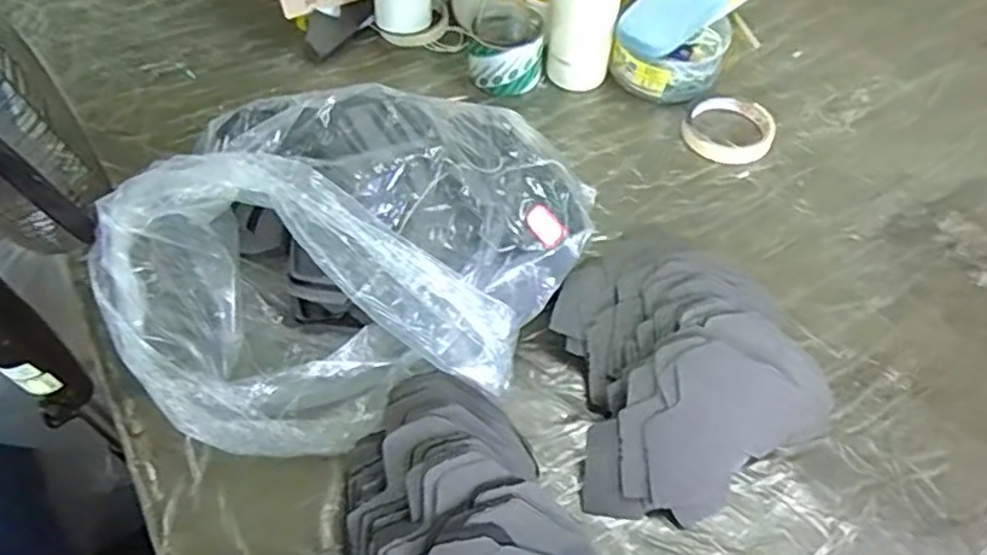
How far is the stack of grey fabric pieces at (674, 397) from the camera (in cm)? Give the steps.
Endpoints: (678, 239), (680, 528)
Actual size ≈ 22.1 cm
Size in pixels = √((680 - 678)² + (528 - 239)²) = 289 px
Focal length ≈ 680 px
Depth = focal length · actual size / size in pixels = 680 · 22.1 / 289 = 52.0 cm
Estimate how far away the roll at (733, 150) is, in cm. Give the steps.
Endpoints: (680, 131), (776, 131)
Actual size ≈ 10.0 cm
Size in pixels = 776 - 680 = 96 px
Depth = focal length · actual size / size in pixels = 680 · 10.0 / 96 = 70.8 cm
